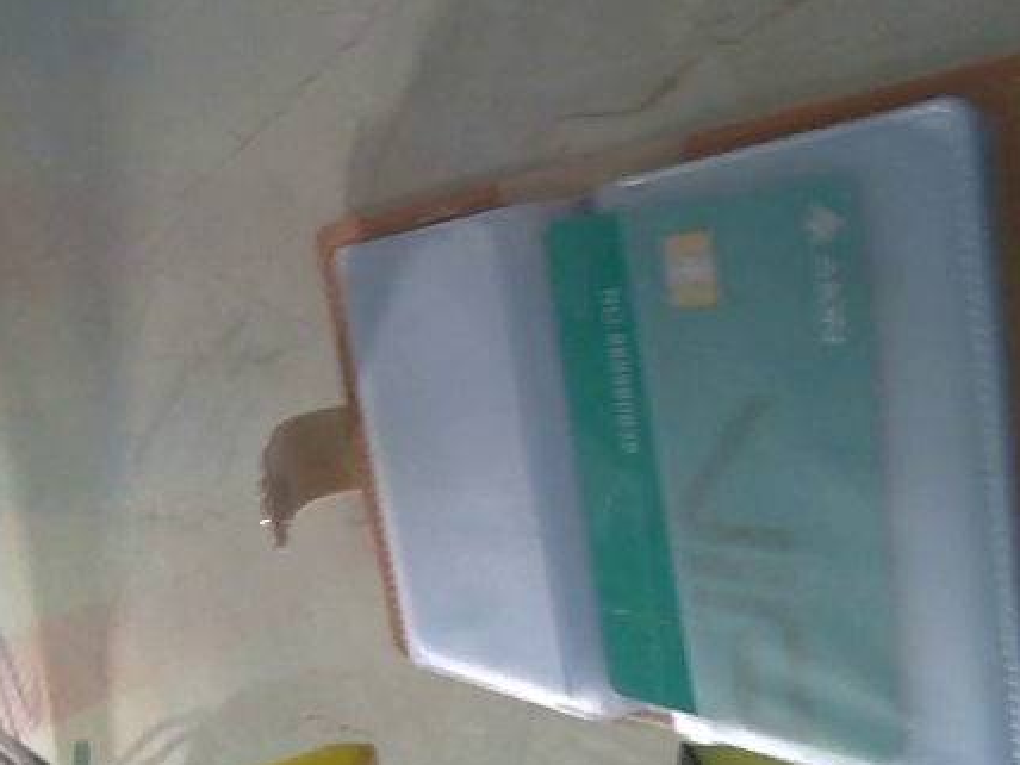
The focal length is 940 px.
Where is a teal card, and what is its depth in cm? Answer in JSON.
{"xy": [713, 315], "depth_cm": 13.9}
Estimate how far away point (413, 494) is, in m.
0.203
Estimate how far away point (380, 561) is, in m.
0.230
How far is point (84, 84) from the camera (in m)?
0.286
